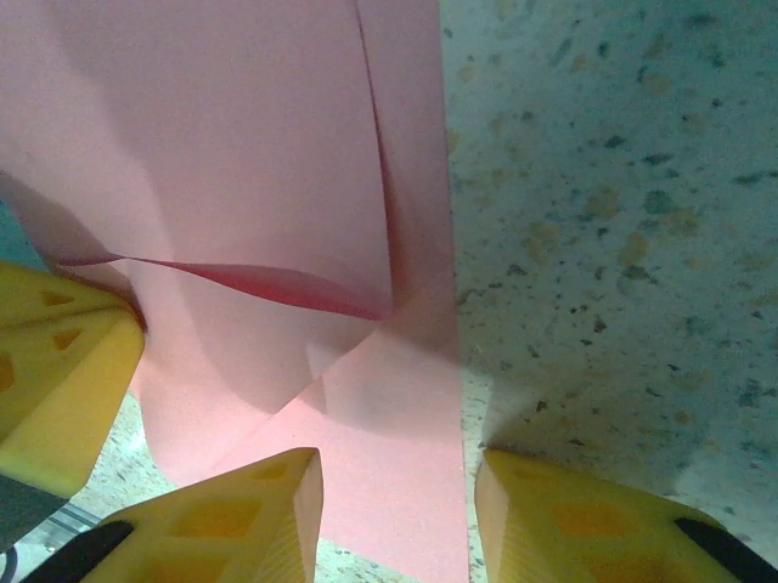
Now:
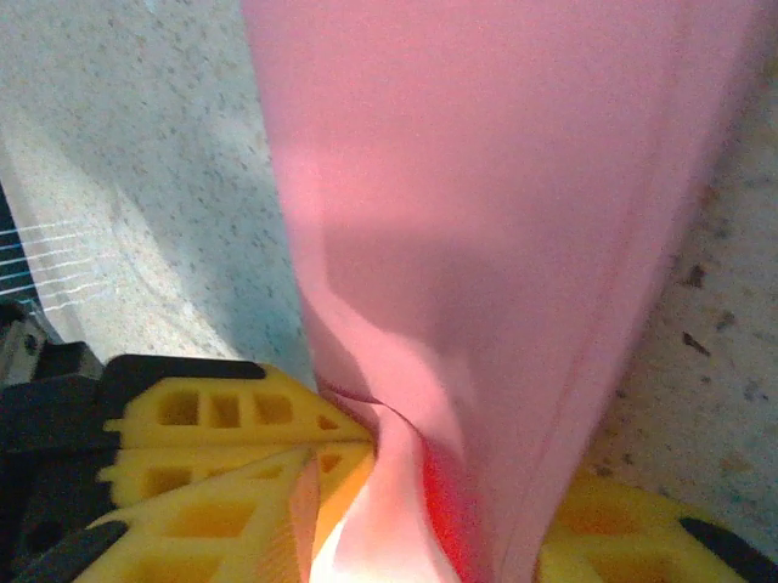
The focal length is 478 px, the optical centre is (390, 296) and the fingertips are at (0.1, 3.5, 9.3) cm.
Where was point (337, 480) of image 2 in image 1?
[78, 356]
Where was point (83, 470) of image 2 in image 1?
out of view
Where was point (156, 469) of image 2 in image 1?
out of view
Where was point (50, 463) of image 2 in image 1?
out of view
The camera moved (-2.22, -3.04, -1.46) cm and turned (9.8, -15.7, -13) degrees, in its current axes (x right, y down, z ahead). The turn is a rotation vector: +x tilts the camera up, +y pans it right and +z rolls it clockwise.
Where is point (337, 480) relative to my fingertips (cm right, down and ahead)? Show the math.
In image 1: (78, 356)
Lens distortion: small
With the camera's turn undone = (78, 356) rotated by (-9.8, 15.7, 13) degrees = (221, 377)
Disparity in x = 221 - 337 = -116 px
Pixels from centre = 221 - 390 = -169 px
Depth = (focal length * move right - pixels from centre * move ahead) / disparity = (478 * (-2.22) - (-169) * (-1.46)) / (-116) = (-1061.16 - 246.74) / (-116) = -1307.9 / (-116) = 11.3 cm
Right of the camera = (x - centre x) * depth / focal length = (337 - 390) * 11.3 / 478 = -1.3 cm
Down from the camera = (y - centre y) * depth / focal length = (480 - 296) * 11.3 / 478 = 4.3 cm
Offset = (right, down, depth) - fingertips = (-1.3, 4.3, 11.3) - (0.1, 3.5, 9.3) = (-1.4, 0.8, 2.0) cm
Between the fingers? maybe
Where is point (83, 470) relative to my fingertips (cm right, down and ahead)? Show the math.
In image 1: out of view, so can't triangulate
Estimated depth ≈ 10.2 cm
Right of the camera ≈ -6.7 cm
Down from the camera ≈ 3.8 cm
Offset = (right, down, depth) - fingertips = (-6.7, 3.8, 10.2) - (0.1, 3.5, 9.3) = (-6.8, 0.3, 0.9) cm
Between the fingers? no
